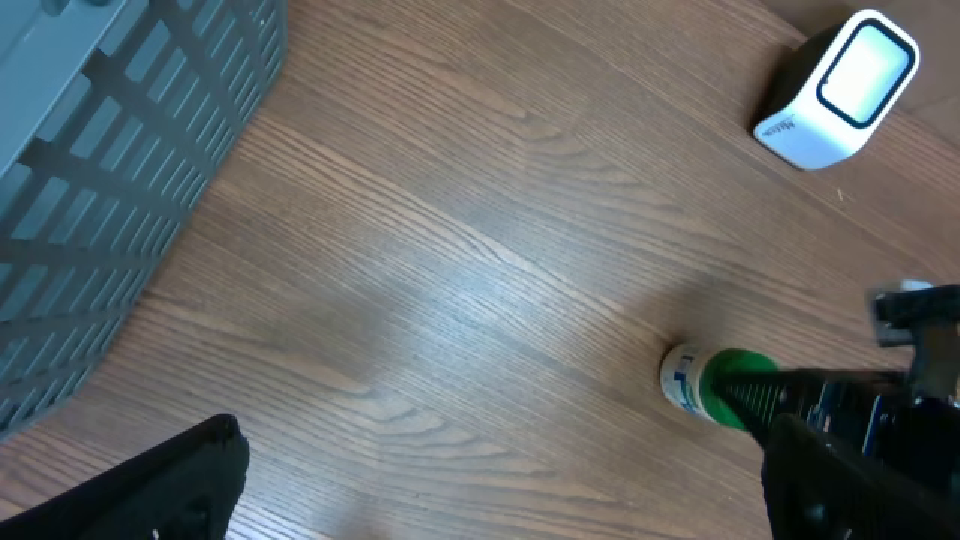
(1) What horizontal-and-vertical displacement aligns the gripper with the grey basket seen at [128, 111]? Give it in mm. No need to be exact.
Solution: left by 145 mm and up by 44 mm
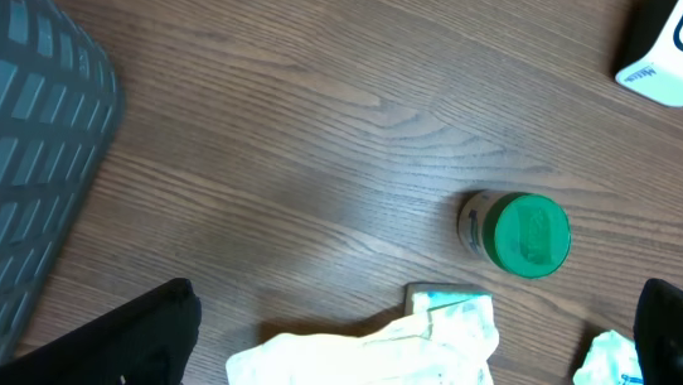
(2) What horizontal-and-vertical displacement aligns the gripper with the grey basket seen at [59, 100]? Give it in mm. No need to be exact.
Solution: left by 191 mm and up by 1 mm
